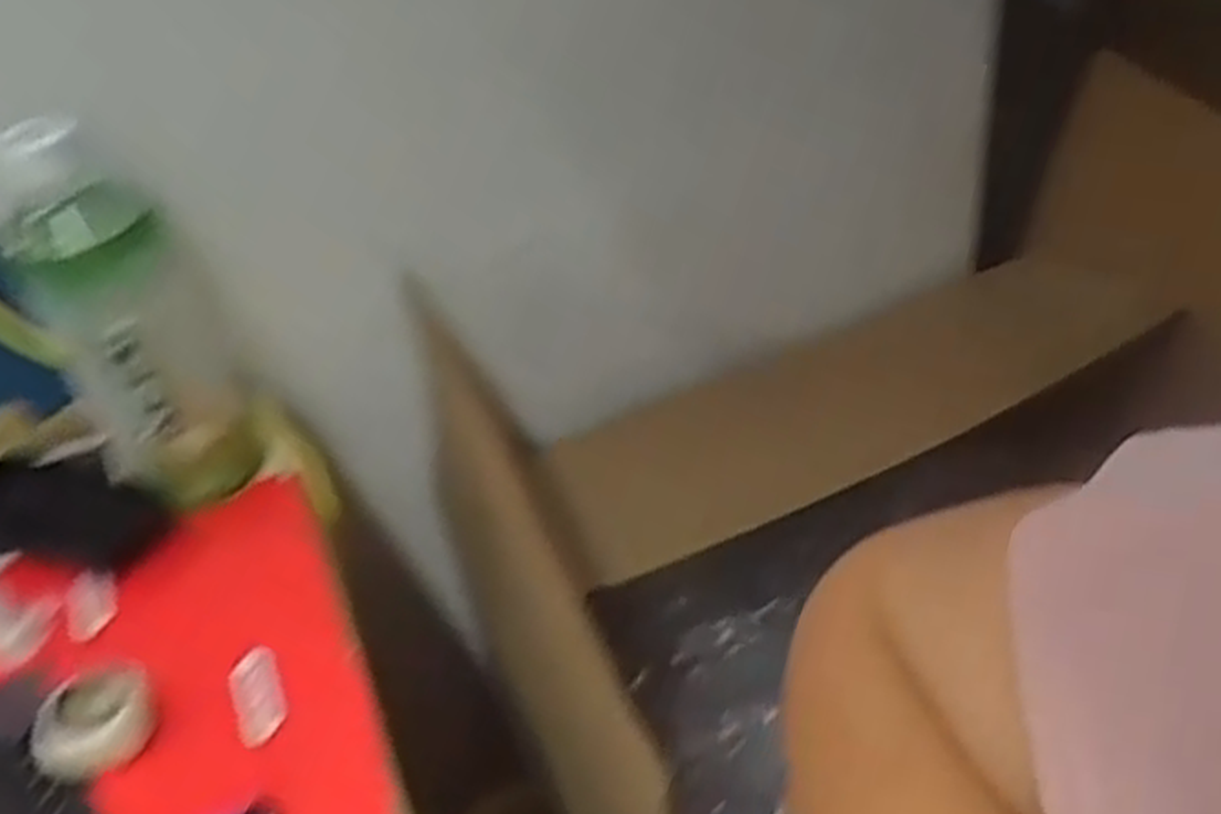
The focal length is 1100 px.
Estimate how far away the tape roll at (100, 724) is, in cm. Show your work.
Edge pixels: (30, 754), (153, 697)
Actual span ≈ 5.7 cm
Span in pixels = √((153 − 30)² + (754 − 697)²) = 136 px
Depth = focal length × actual span / span in pixels = 1100 × 5.7 / 136 = 46.1 cm
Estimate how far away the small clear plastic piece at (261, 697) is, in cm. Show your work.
Edge pixels: (248, 651), (267, 741)
Actual span ≈ 4.1 cm
Span in pixels = √((267 − 248)² + (741 − 651)²) = 92 px
Depth = focal length × actual span / span in pixels = 1100 × 4.1 / 92 = 49.0 cm
